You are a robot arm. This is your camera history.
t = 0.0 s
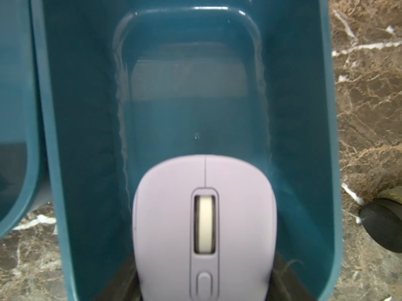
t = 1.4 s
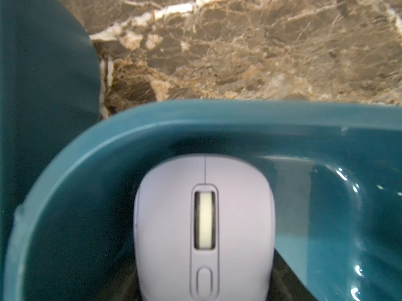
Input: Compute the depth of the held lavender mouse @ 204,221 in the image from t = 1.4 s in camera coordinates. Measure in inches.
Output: roughly 2.5 in
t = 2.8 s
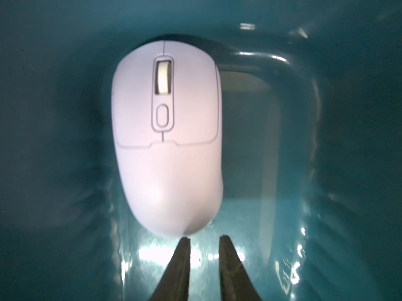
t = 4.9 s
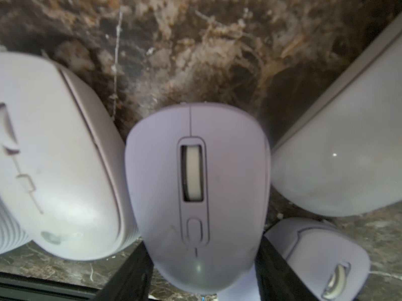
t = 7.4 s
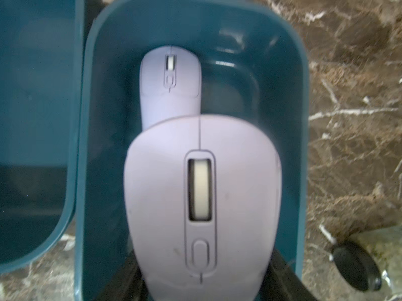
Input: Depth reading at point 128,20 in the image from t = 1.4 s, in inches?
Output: roughly 4.2 in
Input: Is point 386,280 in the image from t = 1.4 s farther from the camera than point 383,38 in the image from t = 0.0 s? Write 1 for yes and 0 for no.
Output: 0
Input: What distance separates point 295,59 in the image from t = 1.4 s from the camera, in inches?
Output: roughly 4.2 in
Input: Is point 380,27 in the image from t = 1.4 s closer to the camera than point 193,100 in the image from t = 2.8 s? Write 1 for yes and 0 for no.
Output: 0
